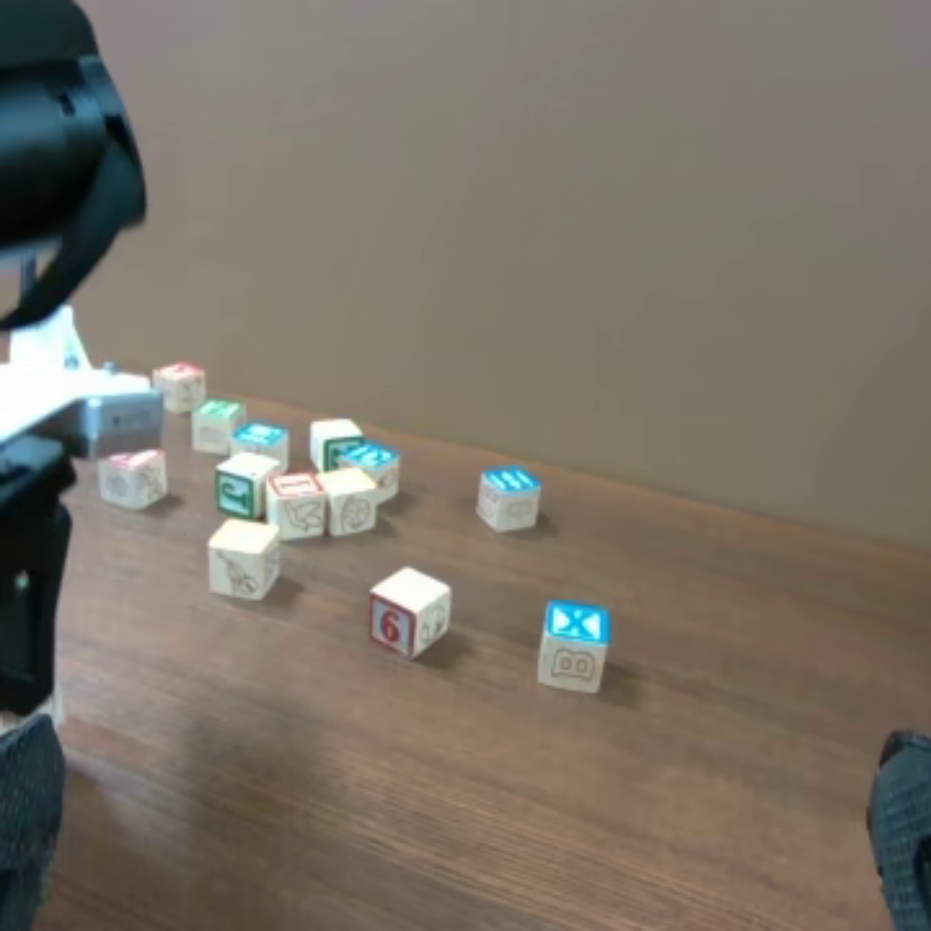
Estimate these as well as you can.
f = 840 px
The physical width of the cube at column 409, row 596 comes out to 39mm.
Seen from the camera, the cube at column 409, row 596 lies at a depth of 413mm.
